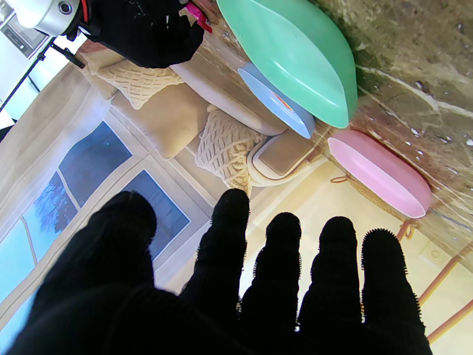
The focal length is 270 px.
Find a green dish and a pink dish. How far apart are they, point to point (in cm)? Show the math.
Green dish: pixel (317, 89), depth: about 25.1 cm
Pink dish: pixel (379, 163), depth: about 25.8 cm
Offset in the image plane: about 9.2 cm
Depth offset = 25.8 - 25.1 = 0.7 cm
Distance = sqrt(offset in the image plane^2 + depth offset^2) = sqrt(9.2^2 + 0.7^2) = 9.2 cm
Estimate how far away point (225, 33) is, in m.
0.348
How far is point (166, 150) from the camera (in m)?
0.740
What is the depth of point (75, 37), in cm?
31.5
